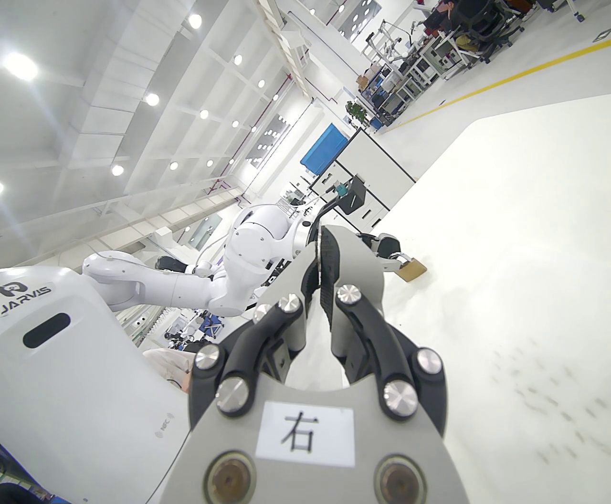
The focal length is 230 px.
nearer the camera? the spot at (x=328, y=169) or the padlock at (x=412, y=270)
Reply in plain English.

For the spot at (x=328, y=169) versus the padlock at (x=412, y=270), closer to the camera is the padlock at (x=412, y=270).

